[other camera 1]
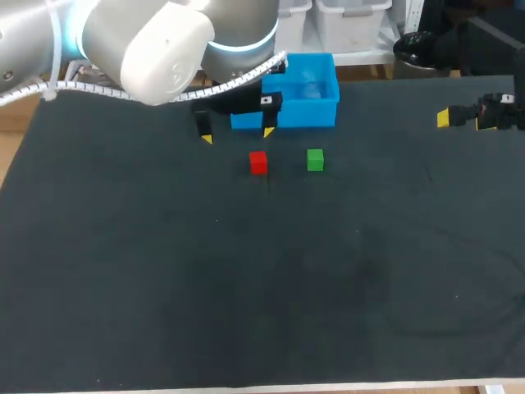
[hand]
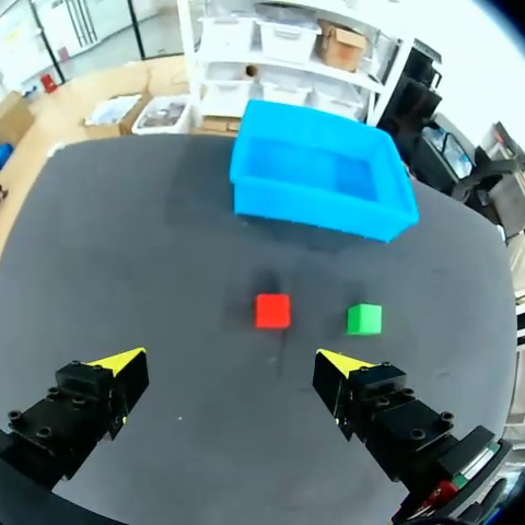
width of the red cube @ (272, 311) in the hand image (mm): 34
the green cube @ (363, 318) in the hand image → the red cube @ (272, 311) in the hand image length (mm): 101
